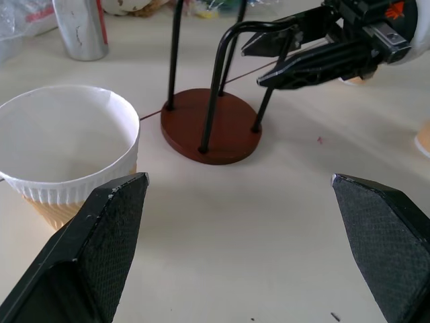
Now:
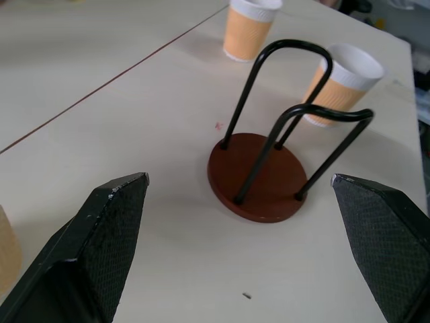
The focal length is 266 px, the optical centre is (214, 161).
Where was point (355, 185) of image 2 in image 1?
on the gripper
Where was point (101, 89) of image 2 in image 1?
hidden
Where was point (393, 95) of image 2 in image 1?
out of view
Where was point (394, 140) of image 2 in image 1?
out of view
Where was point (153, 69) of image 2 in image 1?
hidden
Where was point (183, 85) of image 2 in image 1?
[289, 98]
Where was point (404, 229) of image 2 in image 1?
on the gripper
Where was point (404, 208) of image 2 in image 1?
on the gripper
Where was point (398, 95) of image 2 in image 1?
out of view
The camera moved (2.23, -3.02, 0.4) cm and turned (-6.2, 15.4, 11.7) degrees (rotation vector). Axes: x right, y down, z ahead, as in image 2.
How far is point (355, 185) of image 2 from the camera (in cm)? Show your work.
In image 1: it moves with the camera, so can't triangulate
Depth by eye ~ 9.0 cm
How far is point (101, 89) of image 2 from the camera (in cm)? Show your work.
In image 1: hidden, so can't triangulate
Depth by eye ~ 29.6 cm
